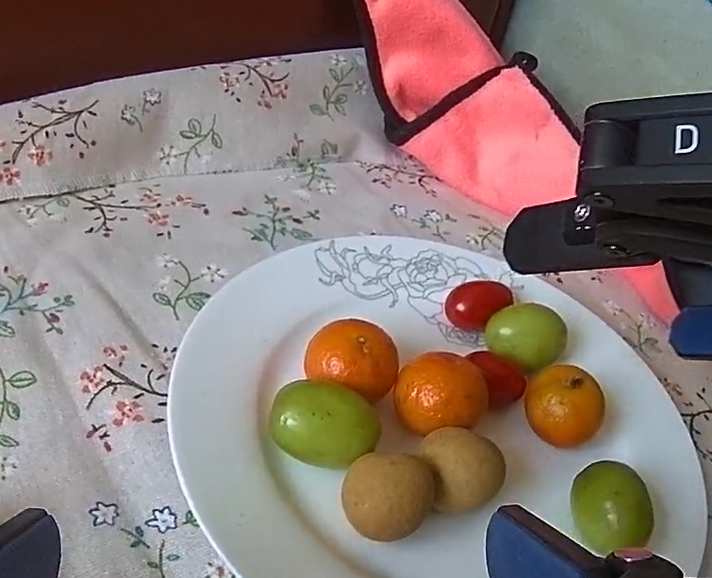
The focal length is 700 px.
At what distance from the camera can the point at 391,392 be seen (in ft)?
0.854

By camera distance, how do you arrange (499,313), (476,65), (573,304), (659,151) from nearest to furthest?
(659,151), (499,313), (573,304), (476,65)

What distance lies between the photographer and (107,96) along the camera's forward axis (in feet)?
1.089

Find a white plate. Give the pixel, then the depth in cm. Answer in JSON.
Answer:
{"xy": [264, 571], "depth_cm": 18.8}

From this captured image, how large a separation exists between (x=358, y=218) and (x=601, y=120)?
0.757 ft

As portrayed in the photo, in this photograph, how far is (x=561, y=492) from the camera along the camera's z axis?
9.79 inches

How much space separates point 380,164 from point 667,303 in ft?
0.605

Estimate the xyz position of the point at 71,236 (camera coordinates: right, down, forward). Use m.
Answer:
(-0.130, -0.026, 0.306)

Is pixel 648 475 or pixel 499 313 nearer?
pixel 648 475

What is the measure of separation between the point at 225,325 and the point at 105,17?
190 millimetres

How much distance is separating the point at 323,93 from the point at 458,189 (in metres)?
0.097

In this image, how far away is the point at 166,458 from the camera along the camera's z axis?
0.228 m

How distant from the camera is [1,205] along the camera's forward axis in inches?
12.47

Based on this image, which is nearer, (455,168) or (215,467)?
(215,467)

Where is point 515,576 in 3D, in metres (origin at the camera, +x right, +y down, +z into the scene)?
(0.031, 0.053, 0.123)

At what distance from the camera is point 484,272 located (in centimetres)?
32.8

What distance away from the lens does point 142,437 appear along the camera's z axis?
0.232 meters

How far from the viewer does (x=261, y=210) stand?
13.78 inches
